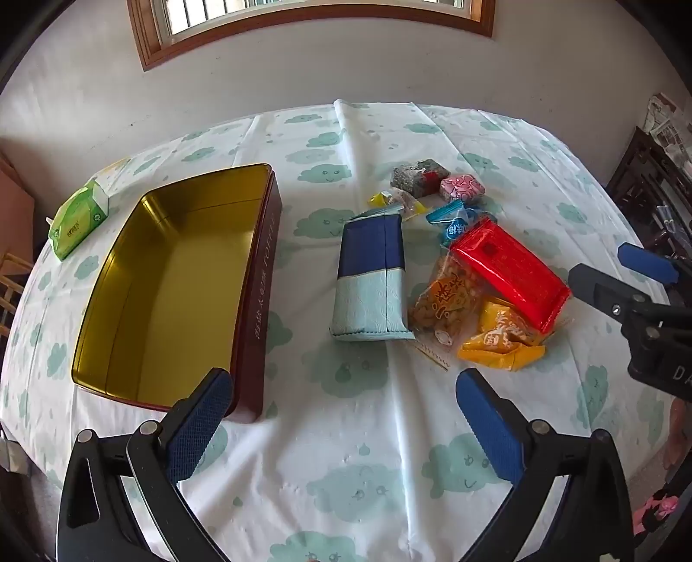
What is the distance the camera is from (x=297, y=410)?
170 millimetres

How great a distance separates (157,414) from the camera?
0.536 feet

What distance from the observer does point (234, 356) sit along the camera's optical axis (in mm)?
139

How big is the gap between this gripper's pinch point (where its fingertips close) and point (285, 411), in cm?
7.3

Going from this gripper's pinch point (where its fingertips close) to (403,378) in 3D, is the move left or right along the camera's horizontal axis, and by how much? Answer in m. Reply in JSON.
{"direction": "right", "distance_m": 0.041}

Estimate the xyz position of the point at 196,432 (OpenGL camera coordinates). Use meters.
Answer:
(-0.049, -0.045, -0.069)

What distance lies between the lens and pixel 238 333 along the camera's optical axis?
0.148 meters

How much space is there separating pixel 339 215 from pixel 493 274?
15.9 centimetres

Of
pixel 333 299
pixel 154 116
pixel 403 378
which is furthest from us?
pixel 154 116

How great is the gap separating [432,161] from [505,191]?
11.1cm

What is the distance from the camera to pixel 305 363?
187 mm

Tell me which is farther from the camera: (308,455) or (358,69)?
(358,69)

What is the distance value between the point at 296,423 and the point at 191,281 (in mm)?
167

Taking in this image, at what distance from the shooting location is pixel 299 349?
19.3 cm

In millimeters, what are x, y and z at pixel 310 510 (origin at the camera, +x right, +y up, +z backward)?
(-22, -142, -132)

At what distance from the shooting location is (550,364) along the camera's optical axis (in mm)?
173

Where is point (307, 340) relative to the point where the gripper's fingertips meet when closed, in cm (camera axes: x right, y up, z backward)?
(-2.7, 0.0, -6.6)

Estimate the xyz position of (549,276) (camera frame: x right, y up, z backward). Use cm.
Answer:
(17.3, 1.5, -17.7)

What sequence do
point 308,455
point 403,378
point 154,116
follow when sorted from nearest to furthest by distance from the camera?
1. point 308,455
2. point 403,378
3. point 154,116

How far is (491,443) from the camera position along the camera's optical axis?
0.070 metres

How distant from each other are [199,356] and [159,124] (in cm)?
134.7

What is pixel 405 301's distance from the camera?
18.0 centimetres

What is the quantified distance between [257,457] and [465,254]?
22.1cm

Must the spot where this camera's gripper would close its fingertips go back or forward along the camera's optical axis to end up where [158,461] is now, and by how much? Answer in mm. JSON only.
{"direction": "back", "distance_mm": 82}

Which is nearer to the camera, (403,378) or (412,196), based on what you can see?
(403,378)

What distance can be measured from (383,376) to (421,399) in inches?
1.27

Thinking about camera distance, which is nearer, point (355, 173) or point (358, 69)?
point (355, 173)
